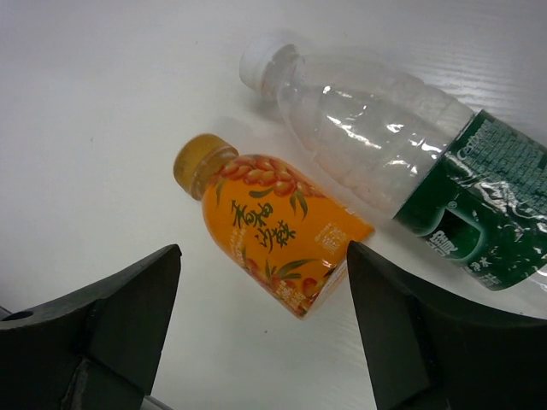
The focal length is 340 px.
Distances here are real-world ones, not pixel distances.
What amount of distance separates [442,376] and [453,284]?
5.61 inches

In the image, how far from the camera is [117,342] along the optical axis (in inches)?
3.56

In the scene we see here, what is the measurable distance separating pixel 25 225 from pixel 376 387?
1.120ft

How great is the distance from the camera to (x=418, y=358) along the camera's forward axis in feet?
0.25

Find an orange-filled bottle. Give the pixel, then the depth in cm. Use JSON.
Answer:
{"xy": [273, 222], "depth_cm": 15.7}

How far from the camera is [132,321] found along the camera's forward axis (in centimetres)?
9.9

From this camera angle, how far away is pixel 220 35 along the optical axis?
23.5cm

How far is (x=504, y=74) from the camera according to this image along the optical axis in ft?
0.58

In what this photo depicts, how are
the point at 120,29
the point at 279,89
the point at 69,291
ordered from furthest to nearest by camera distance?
the point at 69,291 > the point at 120,29 > the point at 279,89

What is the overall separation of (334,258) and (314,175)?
0.09 metres

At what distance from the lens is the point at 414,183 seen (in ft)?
0.46

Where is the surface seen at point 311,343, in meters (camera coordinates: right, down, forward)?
(0.024, 0.089, 0.220)

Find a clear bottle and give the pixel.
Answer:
(385, 145)

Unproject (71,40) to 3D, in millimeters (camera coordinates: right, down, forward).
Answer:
(-174, -143, 285)

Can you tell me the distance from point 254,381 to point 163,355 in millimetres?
78

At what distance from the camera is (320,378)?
0.718ft

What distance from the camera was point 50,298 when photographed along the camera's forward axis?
30.6cm

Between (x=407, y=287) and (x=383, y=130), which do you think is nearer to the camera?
(x=407, y=287)

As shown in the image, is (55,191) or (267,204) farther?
(55,191)
